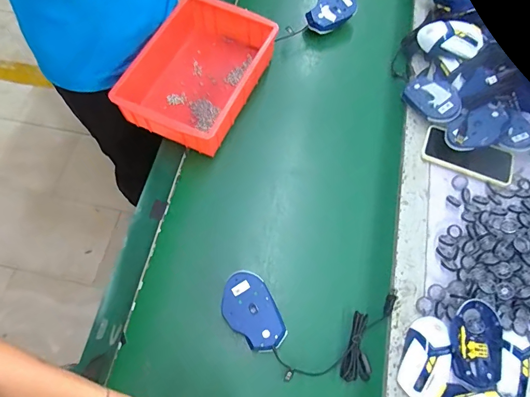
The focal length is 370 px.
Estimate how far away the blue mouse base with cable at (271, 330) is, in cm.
55.9
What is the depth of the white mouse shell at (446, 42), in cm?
73.9
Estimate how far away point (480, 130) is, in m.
0.66
